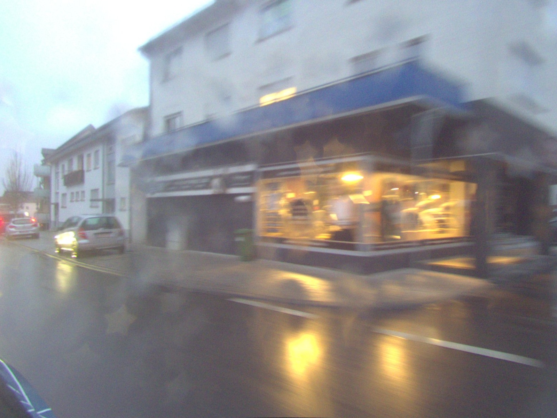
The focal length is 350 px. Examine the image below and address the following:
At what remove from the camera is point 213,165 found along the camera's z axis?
12.8 m

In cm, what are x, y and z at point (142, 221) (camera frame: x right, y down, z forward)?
(-713, 62, 1848)

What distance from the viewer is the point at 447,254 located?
10.5m

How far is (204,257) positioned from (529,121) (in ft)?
34.9

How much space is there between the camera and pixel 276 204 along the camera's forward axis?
10.6 m

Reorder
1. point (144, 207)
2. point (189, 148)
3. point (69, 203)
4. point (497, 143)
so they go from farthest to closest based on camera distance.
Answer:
1. point (69, 203)
2. point (144, 207)
3. point (189, 148)
4. point (497, 143)

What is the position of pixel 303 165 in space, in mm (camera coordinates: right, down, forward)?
(706, -1200, 9778)

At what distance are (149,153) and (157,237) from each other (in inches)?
144

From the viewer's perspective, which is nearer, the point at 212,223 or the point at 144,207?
the point at 212,223

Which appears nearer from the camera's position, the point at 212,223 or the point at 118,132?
the point at 212,223

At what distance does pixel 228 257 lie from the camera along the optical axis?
11393 millimetres

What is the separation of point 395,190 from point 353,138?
5.72 ft

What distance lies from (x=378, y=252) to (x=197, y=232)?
299 inches

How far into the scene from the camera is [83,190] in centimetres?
2937

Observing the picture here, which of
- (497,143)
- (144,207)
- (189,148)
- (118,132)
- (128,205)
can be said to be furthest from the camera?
(118,132)

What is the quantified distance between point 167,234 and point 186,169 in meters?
2.74

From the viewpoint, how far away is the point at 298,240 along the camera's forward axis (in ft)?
32.7

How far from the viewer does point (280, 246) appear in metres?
10.4

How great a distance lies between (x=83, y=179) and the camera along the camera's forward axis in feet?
94.0

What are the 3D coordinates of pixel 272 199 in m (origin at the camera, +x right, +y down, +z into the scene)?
(-0.20, -0.29, 10.76)

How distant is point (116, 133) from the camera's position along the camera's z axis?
75.1ft

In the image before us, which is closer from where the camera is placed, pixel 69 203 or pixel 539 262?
pixel 539 262

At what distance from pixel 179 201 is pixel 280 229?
19.5 ft
